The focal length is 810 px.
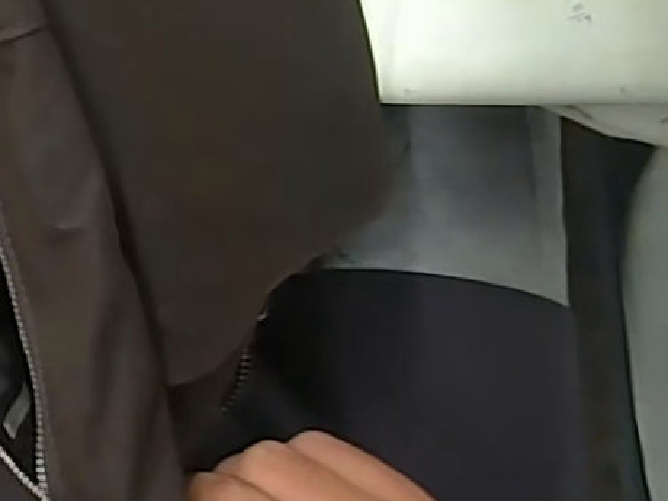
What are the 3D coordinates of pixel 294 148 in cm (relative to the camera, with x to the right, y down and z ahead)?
(-1.4, -3.4, 27.0)

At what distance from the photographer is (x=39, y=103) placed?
193mm

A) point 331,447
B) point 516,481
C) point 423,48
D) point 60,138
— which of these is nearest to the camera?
point 60,138

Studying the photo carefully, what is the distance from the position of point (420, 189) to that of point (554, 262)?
8.1 cm

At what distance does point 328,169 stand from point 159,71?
7.6cm

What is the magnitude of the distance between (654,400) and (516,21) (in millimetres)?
666

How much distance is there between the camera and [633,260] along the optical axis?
886 millimetres

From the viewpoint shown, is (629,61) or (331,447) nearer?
(331,447)

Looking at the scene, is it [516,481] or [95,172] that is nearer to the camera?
[95,172]

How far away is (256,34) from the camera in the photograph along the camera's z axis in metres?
0.258

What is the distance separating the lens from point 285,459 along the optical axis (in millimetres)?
251

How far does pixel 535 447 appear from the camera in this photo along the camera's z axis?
0.440 m

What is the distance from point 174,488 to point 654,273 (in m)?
0.715

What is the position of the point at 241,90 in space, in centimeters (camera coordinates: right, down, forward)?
(-3.0, -5.1, 25.5)

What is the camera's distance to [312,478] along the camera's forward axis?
247 mm

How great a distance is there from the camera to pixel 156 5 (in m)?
0.228

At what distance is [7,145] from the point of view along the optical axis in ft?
0.653

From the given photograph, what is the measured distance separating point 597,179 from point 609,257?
0.397ft

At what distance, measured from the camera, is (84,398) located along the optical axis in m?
0.215

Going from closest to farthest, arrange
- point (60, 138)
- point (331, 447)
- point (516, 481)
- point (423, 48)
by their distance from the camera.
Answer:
point (60, 138) → point (331, 447) → point (423, 48) → point (516, 481)

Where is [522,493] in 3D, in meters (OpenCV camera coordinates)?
(0.087, 0.114, 0.439)

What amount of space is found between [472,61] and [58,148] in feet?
0.586

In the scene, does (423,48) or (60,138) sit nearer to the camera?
(60,138)
